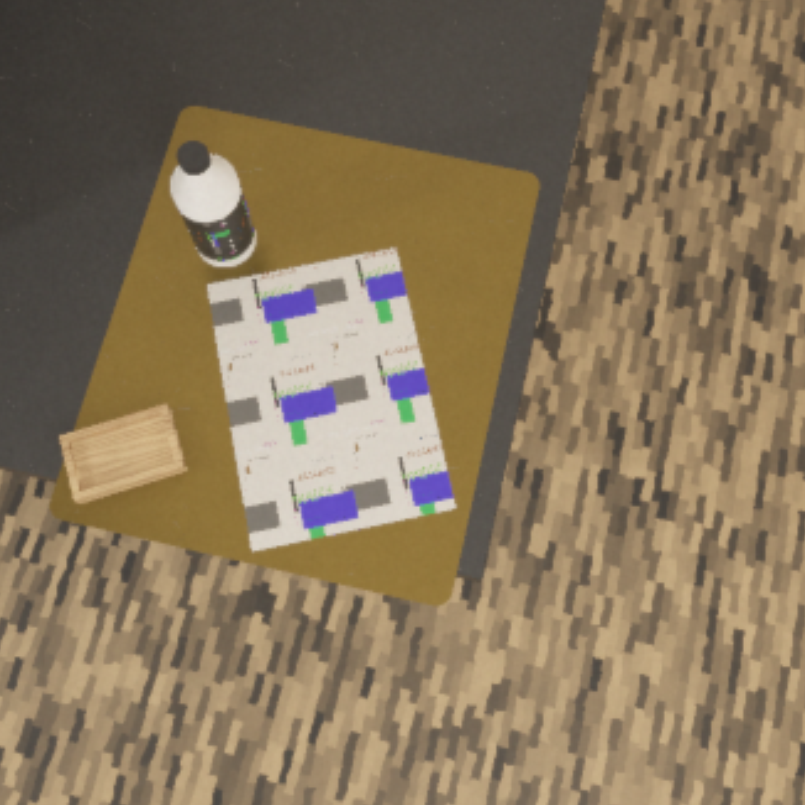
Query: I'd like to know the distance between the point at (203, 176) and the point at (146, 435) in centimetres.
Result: 27 centimeters.
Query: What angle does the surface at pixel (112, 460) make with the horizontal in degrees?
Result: 0 deg.
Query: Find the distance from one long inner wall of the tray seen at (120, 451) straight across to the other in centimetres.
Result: 6 centimeters.
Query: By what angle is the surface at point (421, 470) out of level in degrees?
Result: 0 deg.
